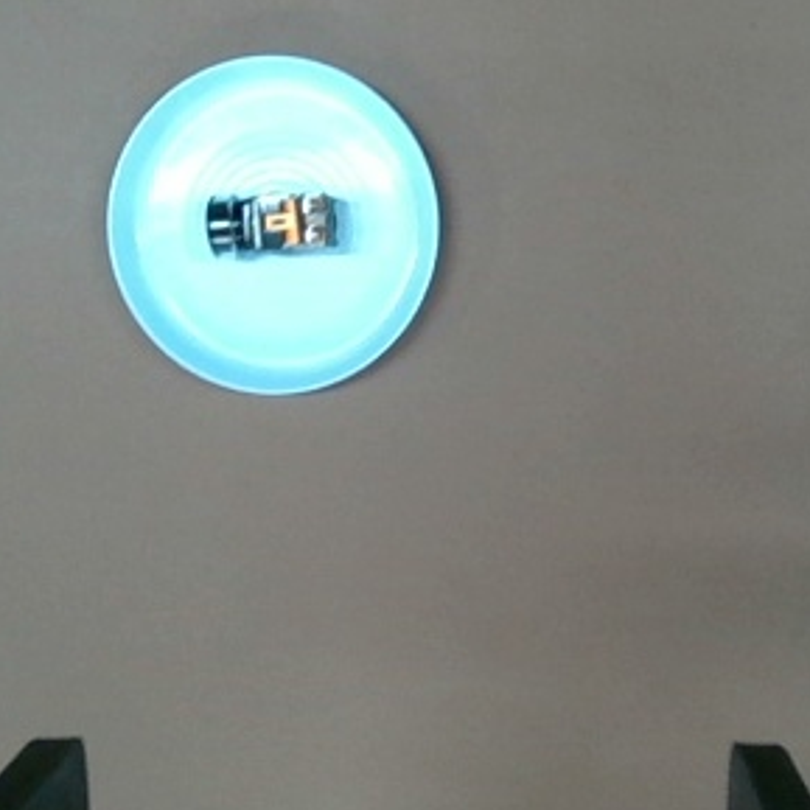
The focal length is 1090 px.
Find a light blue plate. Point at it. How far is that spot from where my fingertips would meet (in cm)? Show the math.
Where the fingertips would meet: pixel (408, 804), depth ≈ 16.4 cm
Light blue plate: pixel (253, 127), depth ≈ 60.3 cm
Ahead = object depth − fingertip depth = 60.3 − 16.4 = 43.9 cm
Right of the fingertips ≈ -11.4 cm
Down from the fingertips ≈ -21.0 cm
Straight-line distance = √(ahead² + right² + down²) = √(43.9² + (-11.4)² + (-21.0)²) = 50.0 cm
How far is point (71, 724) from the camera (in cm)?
65.9
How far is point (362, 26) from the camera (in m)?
0.600
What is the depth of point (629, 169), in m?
0.602
